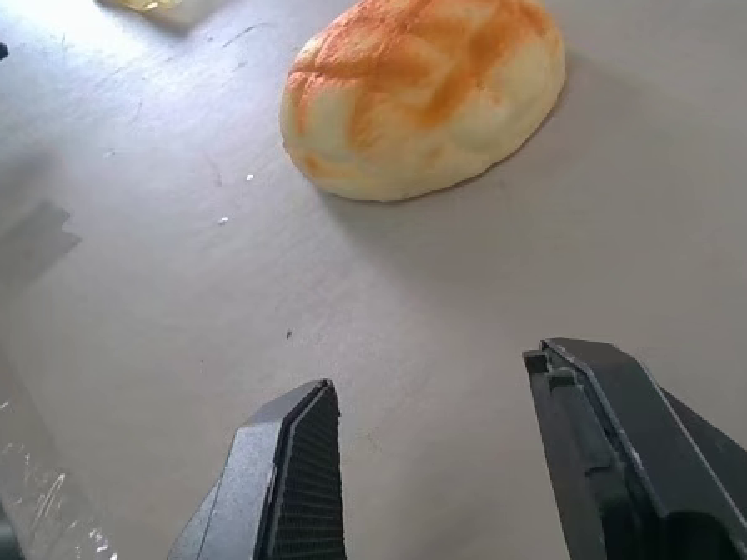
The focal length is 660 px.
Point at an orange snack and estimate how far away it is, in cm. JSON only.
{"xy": [424, 82], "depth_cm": 17.6}
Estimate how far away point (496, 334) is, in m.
0.155
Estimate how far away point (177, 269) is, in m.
0.228
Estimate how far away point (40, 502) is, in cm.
19.6
